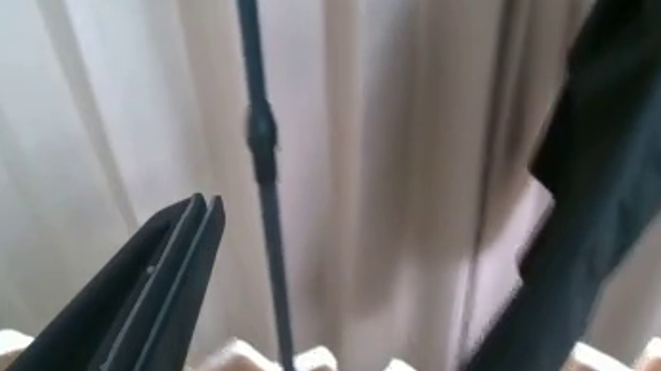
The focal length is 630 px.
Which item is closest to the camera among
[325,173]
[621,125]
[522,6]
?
[621,125]

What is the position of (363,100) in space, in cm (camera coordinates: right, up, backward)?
(5.5, 13.3, -100.6)

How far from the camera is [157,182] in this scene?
1.168 metres

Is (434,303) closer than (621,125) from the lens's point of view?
No

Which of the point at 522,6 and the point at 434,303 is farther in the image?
the point at 434,303

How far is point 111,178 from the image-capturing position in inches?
46.50

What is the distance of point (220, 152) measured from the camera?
3.640 feet

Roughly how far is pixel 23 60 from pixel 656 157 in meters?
0.961

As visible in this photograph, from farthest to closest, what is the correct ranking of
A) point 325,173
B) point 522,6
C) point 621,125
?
point 325,173 > point 522,6 > point 621,125

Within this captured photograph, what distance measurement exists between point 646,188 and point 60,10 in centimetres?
87.4

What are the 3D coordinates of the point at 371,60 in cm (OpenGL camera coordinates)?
(6.4, 18.9, -97.1)

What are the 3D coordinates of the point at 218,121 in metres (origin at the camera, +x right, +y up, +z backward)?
(-0.182, 0.104, -1.075)

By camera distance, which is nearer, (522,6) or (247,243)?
(522,6)

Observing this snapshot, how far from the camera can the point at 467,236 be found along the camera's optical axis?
1.129 metres

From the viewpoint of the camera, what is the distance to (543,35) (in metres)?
0.931

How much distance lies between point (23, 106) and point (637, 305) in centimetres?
124.3

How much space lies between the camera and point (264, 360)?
1451 mm

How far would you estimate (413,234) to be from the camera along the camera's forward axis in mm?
1176

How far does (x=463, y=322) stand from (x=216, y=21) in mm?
755

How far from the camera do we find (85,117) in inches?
43.68

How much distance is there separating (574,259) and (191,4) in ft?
2.289

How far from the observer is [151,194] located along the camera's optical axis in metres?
1.186

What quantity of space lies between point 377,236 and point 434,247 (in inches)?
4.37
